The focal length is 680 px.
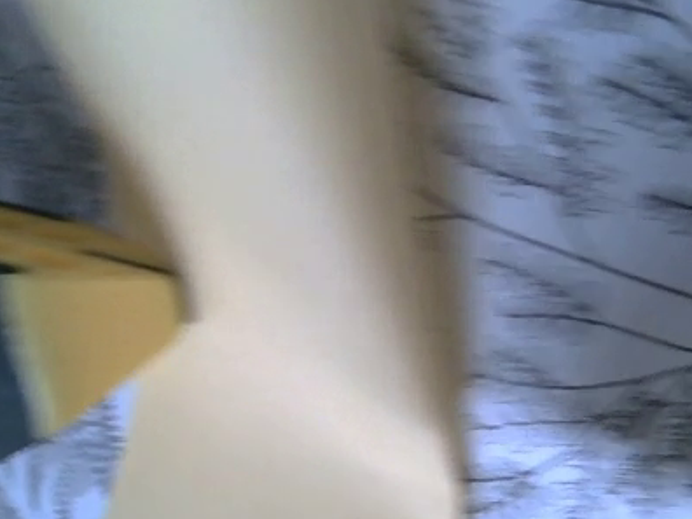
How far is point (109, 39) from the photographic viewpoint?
152 millimetres

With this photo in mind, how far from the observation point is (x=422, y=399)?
0.121 meters

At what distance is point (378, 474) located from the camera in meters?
0.132

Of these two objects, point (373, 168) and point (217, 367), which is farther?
point (217, 367)

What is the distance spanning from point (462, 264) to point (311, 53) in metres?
0.044

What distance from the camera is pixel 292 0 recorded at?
0.118m

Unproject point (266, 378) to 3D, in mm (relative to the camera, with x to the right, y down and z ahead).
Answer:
(-17, 26, 147)

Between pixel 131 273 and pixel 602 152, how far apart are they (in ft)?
0.323

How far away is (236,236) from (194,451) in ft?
0.211

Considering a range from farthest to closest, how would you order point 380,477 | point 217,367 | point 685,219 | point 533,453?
point 217,367 > point 380,477 > point 533,453 > point 685,219

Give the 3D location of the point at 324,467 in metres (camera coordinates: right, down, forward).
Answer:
(-0.005, 0.044, 0.142)

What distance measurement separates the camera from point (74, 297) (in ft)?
0.437

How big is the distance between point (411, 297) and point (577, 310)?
29 mm

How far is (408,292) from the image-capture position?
0.385ft

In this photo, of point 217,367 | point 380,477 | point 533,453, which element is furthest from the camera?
point 217,367

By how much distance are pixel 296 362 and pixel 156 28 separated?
0.241 feet

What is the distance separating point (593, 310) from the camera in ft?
0.319

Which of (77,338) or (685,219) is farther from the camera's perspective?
(77,338)

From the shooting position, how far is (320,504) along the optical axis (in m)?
0.146

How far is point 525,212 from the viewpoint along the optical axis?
10.0 centimetres

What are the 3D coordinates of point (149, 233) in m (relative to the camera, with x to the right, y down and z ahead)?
(-0.046, -0.006, 0.161)

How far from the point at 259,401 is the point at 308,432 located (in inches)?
0.58

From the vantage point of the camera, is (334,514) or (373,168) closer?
(373,168)
